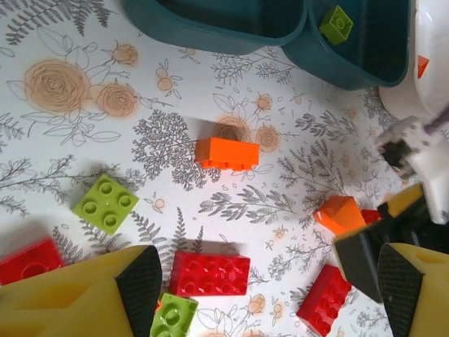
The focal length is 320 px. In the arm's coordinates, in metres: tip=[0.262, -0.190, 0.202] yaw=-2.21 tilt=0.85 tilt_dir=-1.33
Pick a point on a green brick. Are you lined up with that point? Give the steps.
Green brick: at (107, 203)
Going straight down, the gripper lands at: (125, 222)
Offset right in the picture ≈ -0.017 m
Offset up in the picture ≈ 0.015 m
Picture right, in the arm's axes = (cos(yaw), sin(yaw)) = (cos(-2.21), sin(-2.21)) = (-0.597, -0.803)
Picture up, in the arm's axes = (-sin(yaw), cos(yaw)) = (0.803, -0.597)
Move = offset right × picture right + offset up × picture up = -0.017 × (-0.597, -0.803) + 0.015 × (0.803, -0.597) = (0.022, 0.005) m
Target = tip + move = (0.262, -0.190) + (0.022, 0.005) = (0.284, -0.185) m
Distance to move = √(0.022² + 0.005²) = 0.023 m
Lined up (within 0.02 m)? 0.023 ≥ 0.02, so no
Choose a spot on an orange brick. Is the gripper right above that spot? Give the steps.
Orange brick: at (338, 215)
Going straight down, the gripper lands at: (125, 222)
Offset right in the picture ≈ 0.205 m
Offset up in the picture ≈ -0.002 m
Picture right, in the arm's axes = (cos(yaw), sin(yaw)) = (cos(-2.21), sin(-2.21)) = (-0.597, -0.803)
Picture up, in the arm's axes = (-sin(yaw), cos(yaw)) = (0.803, -0.597)
Move = offset right × picture right + offset up × picture up = 0.205 × (-0.597, -0.803) + (-0.002) × (0.803, -0.597) = (-0.124, -0.163) m
Target = tip + move = (0.262, -0.190) + (-0.124, -0.163) = (0.138, -0.353) m
Distance to move = √((-0.124)² + (-0.163)²) = 0.205 m
Lined up (within 0.02 m)? 0.205 ≥ 0.02, so no
